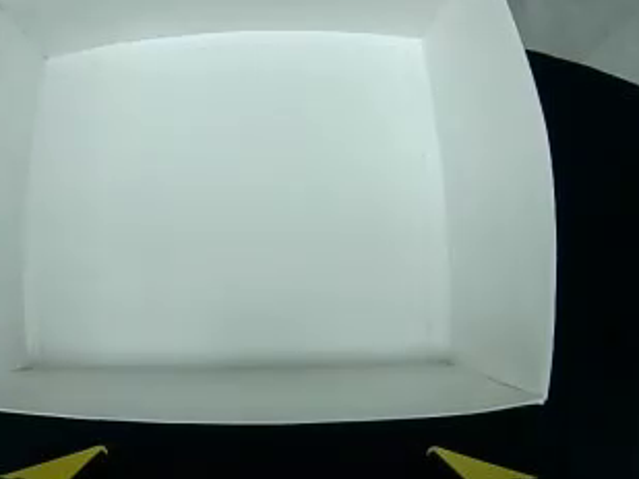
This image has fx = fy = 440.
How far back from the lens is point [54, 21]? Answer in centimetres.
About 29.5 centimeters.
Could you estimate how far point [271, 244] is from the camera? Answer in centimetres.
Maybe 34.8 centimeters.
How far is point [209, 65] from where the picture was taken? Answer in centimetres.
Around 36.0 centimeters.
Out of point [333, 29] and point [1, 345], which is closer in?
That would be point [1, 345].
